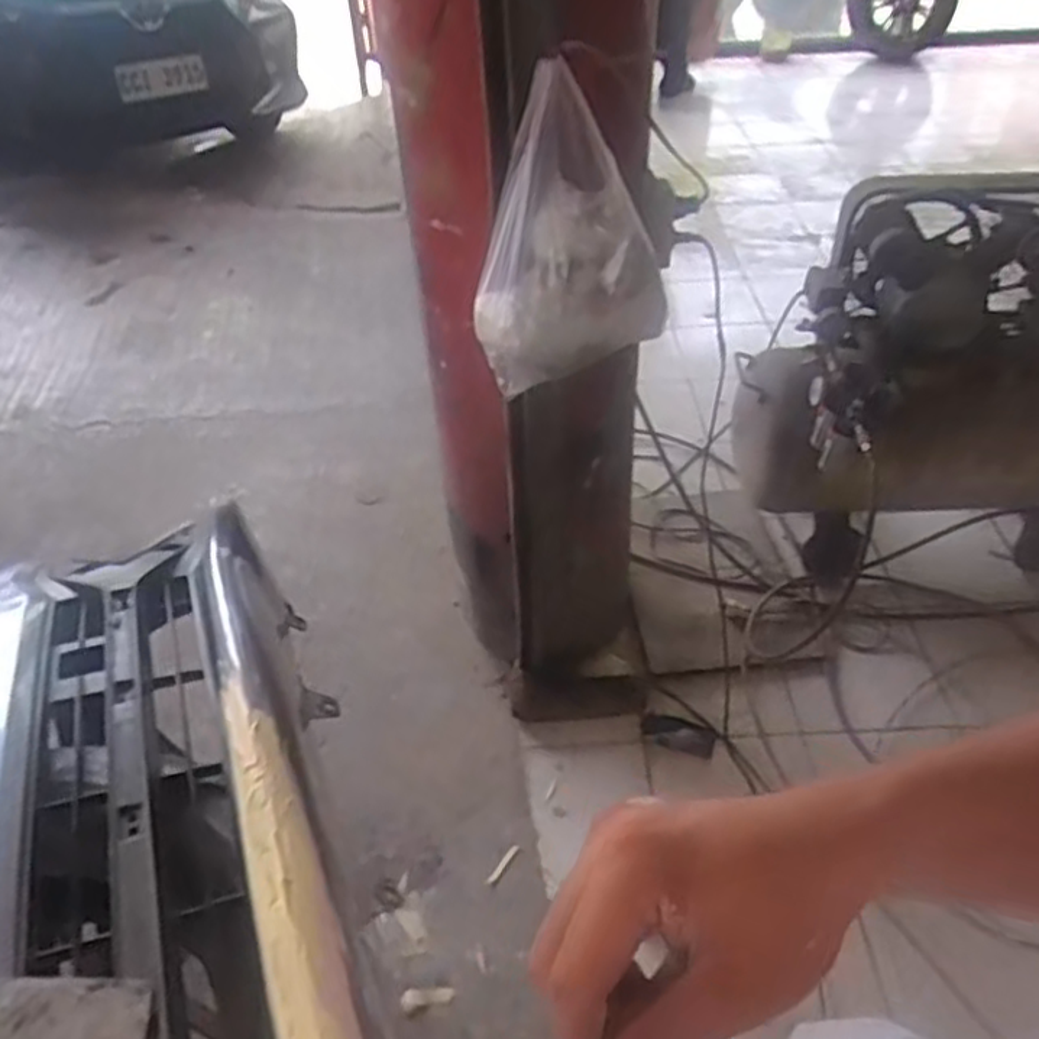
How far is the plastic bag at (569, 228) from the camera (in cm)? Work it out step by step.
Opposite edges: (541, 60), (658, 337)
Physical size ~ 38.5 cm
Apparent size = sqrt((658 - 541)**2 + (337 - 60)**2) = 301 px
Focal length ~ 880 px
Depth = focal length * physical size / apparent size = 880 * 38.5 / 301 = 112.6 cm
